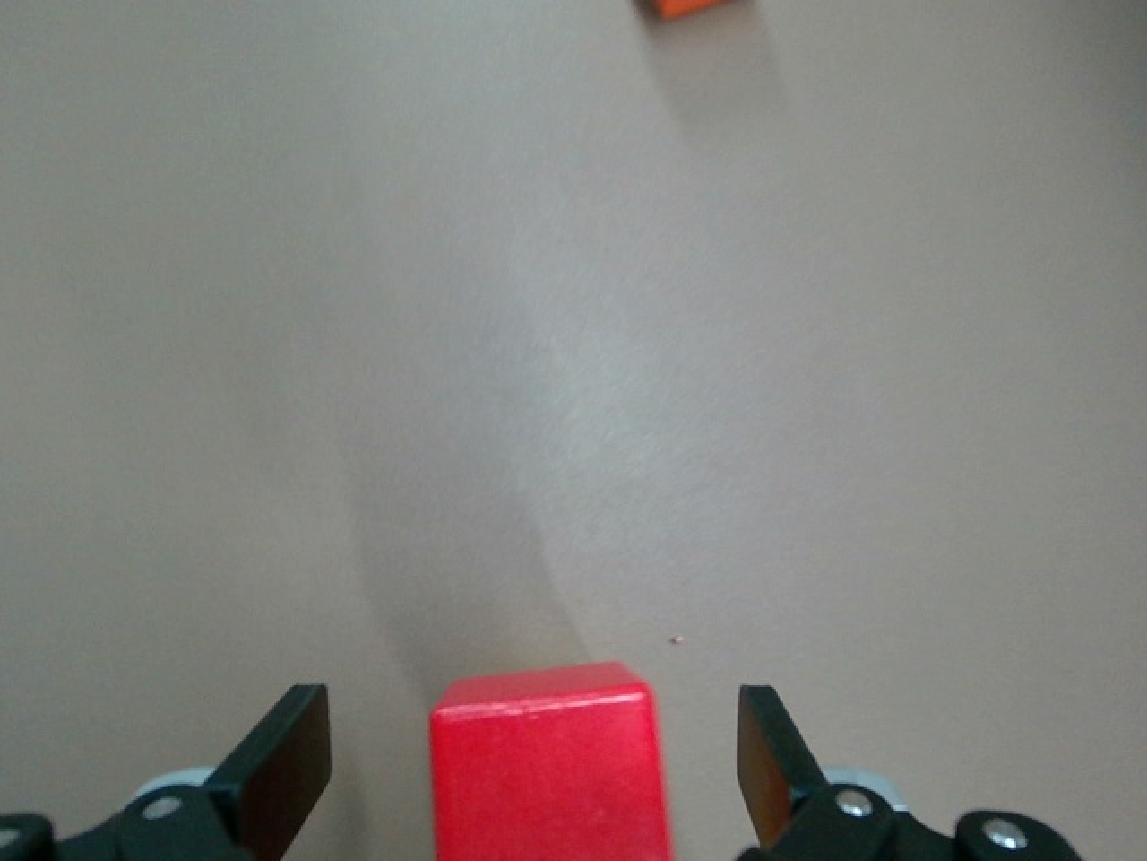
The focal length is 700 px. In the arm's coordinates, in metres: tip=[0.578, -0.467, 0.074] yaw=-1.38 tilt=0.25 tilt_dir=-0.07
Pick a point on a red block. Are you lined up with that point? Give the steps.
Red block: at (549, 763)
Going straight down, the gripper lands at: (535, 701)
Gap right in the picture: about 0.003 m
Gap up in the picture: about -0.012 m
Picture right, in the arm's axes = (cos(yaw), sin(yaw)) = (cos(-1.38), sin(-1.38)) = (0.190, -0.982)
Picture up, in the arm's axes = (-sin(yaw), cos(yaw)) = (0.982, 0.190)
Move = gap right * picture right + gap up * picture up = 0.003 * (0.190, -0.982) + (-0.012) * (0.982, 0.190) = (-0.011, -0.005) m
Target = tip + move = (0.578, -0.467) + (-0.011, -0.005) = (0.567, -0.472) m
Length of the move = sqrt((-0.011)^2 + (-0.005)^2) = 0.012 m
Lined up (within 0.02 m)? 0.012 < 0.02, so yes
